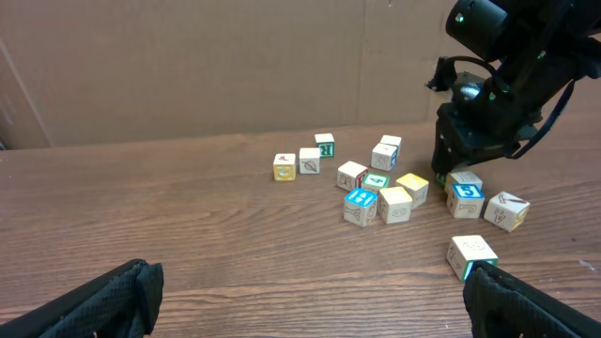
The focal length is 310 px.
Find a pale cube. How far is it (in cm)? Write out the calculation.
Pixel: (395, 201)
Edge pixels: (395, 187), (395, 222)
Span in pixels = 222 - 187 = 35 px
True span ≈ 4.3 cm
Distance from the camera = focal length · true span / span in pixels = 310 · 4.3 / 35 = 38.1 cm
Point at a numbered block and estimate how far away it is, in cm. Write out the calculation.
Pixel: (362, 198)
Edge pixels: (354, 223), (365, 191)
Span in pixels = √((365 - 354)² + (223 - 191)²) = 34 px
True span ≈ 4.0 cm
Distance from the camera = focal length · true span / span in pixels = 310 · 4.0 / 34 = 36.5 cm
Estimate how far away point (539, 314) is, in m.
0.064
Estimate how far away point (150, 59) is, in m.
0.567
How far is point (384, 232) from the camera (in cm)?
35.3
